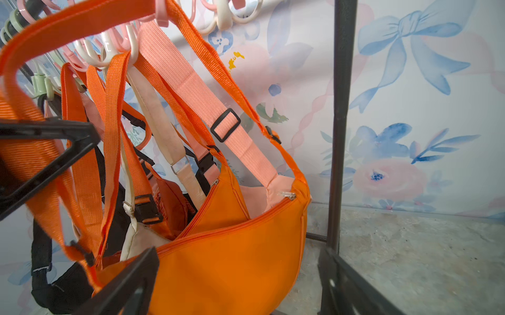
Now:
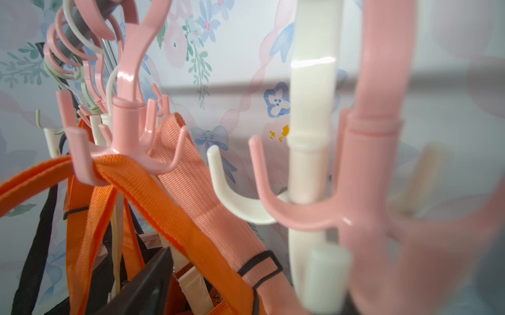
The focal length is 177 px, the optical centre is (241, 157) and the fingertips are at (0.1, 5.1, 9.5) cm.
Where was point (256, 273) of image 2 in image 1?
[222, 128]
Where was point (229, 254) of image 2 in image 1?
[203, 115]
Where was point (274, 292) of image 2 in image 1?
[238, 140]
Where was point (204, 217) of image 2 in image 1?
[182, 87]
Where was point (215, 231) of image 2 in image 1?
[191, 97]
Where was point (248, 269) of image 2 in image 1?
[216, 125]
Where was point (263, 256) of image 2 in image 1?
[226, 113]
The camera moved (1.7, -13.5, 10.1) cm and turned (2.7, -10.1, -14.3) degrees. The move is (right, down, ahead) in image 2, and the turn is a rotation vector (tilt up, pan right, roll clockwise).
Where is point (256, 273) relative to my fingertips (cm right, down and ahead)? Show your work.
Same point in image 1: (222, 128)
Lens distortion: small
With the camera's turn undone = (222, 128) rotated by (-2.7, 10.1, 14.3) degrees = (260, 137)
Shift in y = 137 - 273 = -136 px
Pixels from centre = 137 - 157 = -20 px
Depth = (focal length × move down - pixels from centre × move ahead) / shift = (177 × (-13.5) - (-20) × 10.1) / (-136) = (-2389.5 - (-202)) / (-136) = -2187.5 / (-136) = 16.1 cm
Right of the camera ≈ 1.4 cm
Down from the camera ≈ 9.9 cm
Offset = (right, down, depth) - fingertips = (1.4, 9.9, 16.1) - (0.1, 5.1, 9.5) = (1.3, 4.8, 6.6) cm
Would the fingertips close on that exact spot? no
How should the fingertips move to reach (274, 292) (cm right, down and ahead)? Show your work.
Same point in image 1: (238, 140)
Lens distortion: small, but non-square pixels can throw off triangulation
Estimated depth ≈ 17.7 cm
Right of the camera ≈ 3.3 cm
Down from the camera ≈ 12.6 cm
Offset = (right, down, depth) - fingertips = (3.3, 12.6, 17.7) - (0.1, 5.1, 9.5) = (3.2, 7.5, 8.2) cm
Would the fingertips close on that exact spot? no
